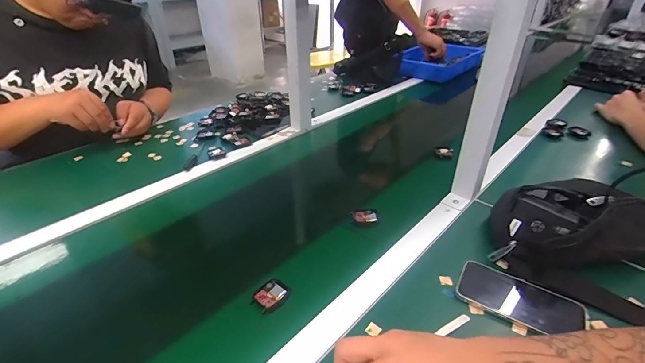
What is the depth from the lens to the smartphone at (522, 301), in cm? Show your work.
Edge pixels: (459, 276), (588, 328)
Actual size parallel to the image plane ≈ 17.9 cm
Size in the image = √((588 - 459)² + (328 - 276)²) = 139 px
Focal length ≈ 340 px
Distance = focal length · actual size / size in the image = 340 · 17.9 / 139 = 43.8 cm
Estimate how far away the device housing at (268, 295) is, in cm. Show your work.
Edge pixels: (263, 312), (289, 288)
Actual size parallel to the image plane ≈ 4.7 cm
Size in the image = √((289 - 263)² + (312 - 288)²) = 35 px
Distance = focal length · actual size / size in the image = 340 · 4.7 / 35 = 45.7 cm
